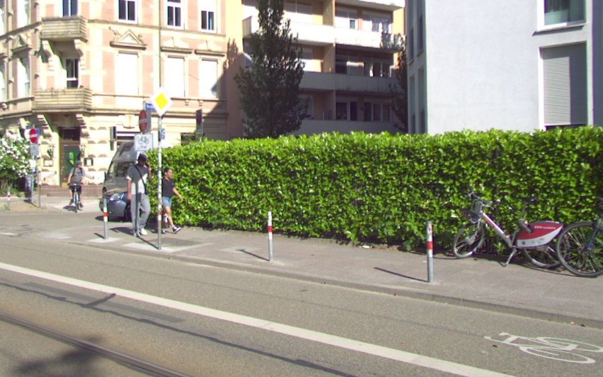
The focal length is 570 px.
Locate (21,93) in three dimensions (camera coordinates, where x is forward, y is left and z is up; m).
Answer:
(29.10, 15.11, 4.95)

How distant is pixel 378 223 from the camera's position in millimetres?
10354

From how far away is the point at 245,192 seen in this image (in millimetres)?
12140

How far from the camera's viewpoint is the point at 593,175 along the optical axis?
850 cm

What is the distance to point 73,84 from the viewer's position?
28.4 meters

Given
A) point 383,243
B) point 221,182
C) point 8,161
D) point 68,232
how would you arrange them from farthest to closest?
point 8,161
point 68,232
point 221,182
point 383,243

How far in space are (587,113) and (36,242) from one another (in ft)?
42.8

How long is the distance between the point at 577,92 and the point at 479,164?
242 inches

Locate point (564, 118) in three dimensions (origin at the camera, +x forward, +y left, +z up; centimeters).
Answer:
(1415, -623, 165)

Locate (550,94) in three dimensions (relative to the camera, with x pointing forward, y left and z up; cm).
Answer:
(1431, -600, 222)

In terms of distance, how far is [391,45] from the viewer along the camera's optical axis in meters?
37.0

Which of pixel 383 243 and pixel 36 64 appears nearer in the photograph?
pixel 383 243

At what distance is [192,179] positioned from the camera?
13.0 meters

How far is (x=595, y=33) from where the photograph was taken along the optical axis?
44.4ft

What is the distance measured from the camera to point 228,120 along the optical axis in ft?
105

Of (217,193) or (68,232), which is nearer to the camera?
(217,193)

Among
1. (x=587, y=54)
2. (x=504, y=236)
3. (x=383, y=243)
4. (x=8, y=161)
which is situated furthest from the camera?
(x=8, y=161)

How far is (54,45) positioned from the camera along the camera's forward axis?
89.9 ft

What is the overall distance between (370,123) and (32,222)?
80.3ft

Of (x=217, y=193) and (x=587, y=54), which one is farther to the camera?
(x=587, y=54)

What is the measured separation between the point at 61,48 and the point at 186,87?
676 cm

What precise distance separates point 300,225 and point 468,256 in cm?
346

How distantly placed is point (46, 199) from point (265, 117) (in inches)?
457
